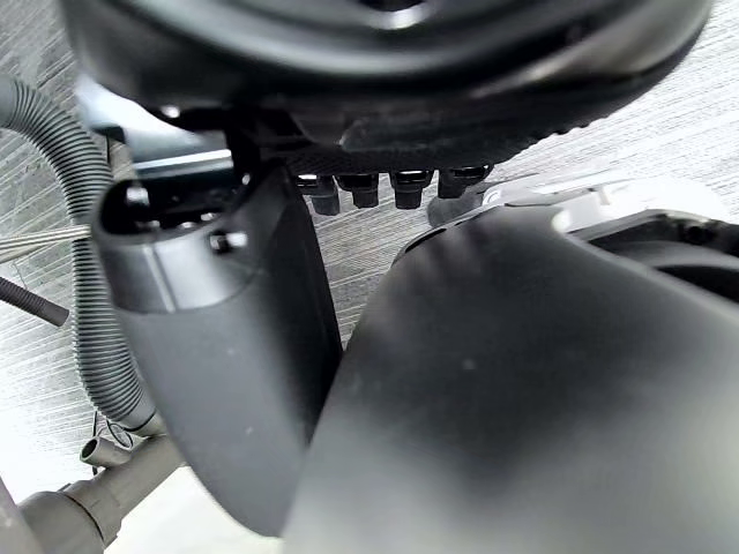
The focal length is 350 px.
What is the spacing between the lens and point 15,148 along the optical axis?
883 mm

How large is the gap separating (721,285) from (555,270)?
5.8cm

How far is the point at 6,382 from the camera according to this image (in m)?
1.02

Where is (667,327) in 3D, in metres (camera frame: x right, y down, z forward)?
(0.054, 0.009, 0.065)

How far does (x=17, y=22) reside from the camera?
30.78 inches

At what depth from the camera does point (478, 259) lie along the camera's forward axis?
0.383 feet

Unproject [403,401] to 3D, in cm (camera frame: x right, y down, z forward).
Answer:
(0.5, 2.3, 6.9)

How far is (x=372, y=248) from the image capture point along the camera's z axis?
0.71 metres

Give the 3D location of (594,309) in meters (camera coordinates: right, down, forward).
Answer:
(0.046, 0.006, 0.074)

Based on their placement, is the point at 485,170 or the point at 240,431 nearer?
the point at 240,431

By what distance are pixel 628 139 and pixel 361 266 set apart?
496mm

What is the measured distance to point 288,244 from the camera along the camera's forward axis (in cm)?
6.3

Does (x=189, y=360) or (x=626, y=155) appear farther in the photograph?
(x=626, y=155)

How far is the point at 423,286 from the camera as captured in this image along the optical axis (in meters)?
0.11

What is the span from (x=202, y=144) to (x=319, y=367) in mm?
44

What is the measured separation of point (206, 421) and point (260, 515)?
0.083ft

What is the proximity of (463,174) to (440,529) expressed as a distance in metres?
0.10

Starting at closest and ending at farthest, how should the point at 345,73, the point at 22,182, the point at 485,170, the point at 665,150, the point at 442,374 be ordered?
the point at 345,73
the point at 442,374
the point at 485,170
the point at 665,150
the point at 22,182

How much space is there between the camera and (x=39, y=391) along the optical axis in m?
0.99

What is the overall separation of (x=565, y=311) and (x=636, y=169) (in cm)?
62.6

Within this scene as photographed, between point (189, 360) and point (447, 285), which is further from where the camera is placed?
point (447, 285)

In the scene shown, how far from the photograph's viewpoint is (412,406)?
67 mm

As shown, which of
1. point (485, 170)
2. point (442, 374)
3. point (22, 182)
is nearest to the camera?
point (442, 374)
